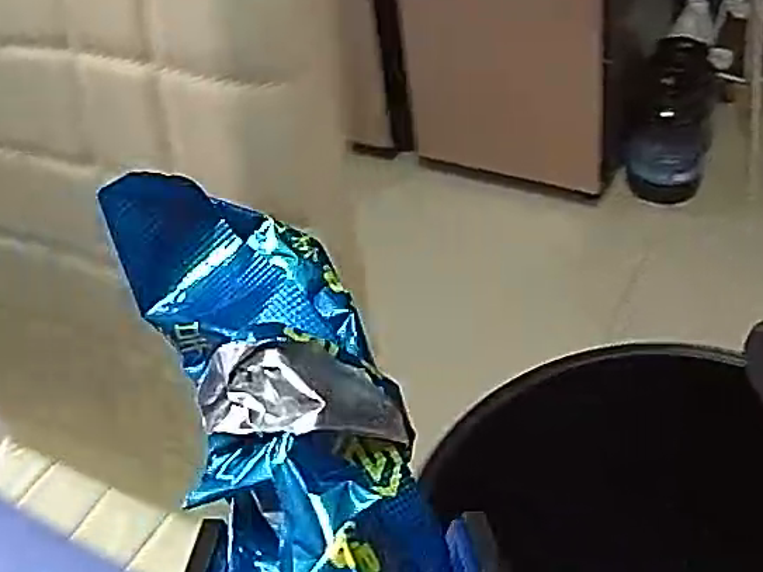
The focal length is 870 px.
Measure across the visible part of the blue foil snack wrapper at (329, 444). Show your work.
Physical size ≈ 2.8 cm
Endpoints: (201, 475), (409, 426)
Size in pixels = √((409 − 201)² + (475 − 426)²) = 214 px
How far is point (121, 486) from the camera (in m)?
0.661
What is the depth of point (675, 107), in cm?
148.5
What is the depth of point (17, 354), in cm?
58.5
